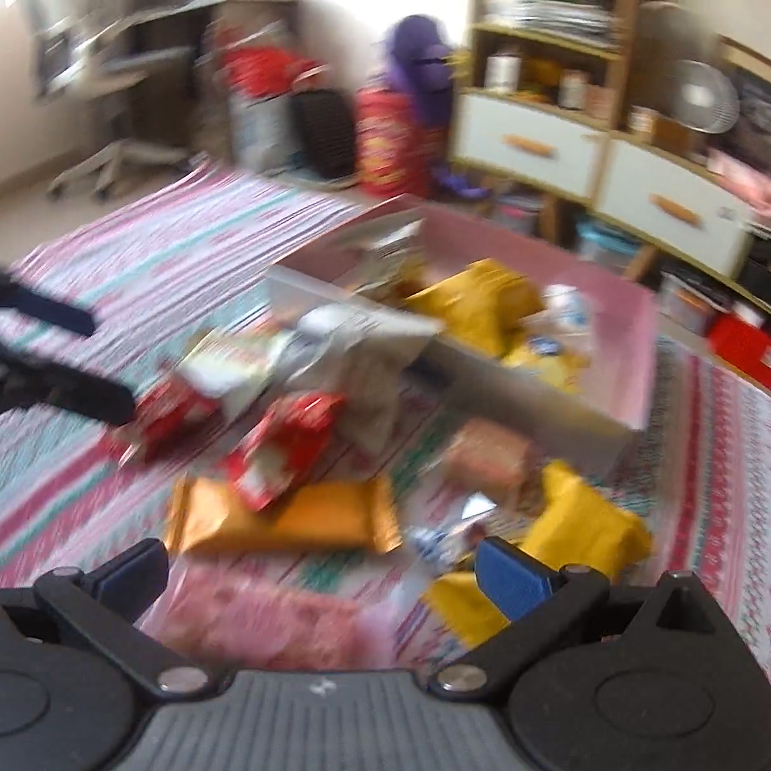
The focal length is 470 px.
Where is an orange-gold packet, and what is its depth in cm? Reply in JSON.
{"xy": [323, 515], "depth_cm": 21.4}
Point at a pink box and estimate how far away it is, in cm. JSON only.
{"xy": [588, 429], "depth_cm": 22.3}
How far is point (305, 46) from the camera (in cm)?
135.4
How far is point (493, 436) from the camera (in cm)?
23.8
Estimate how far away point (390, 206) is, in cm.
40.1
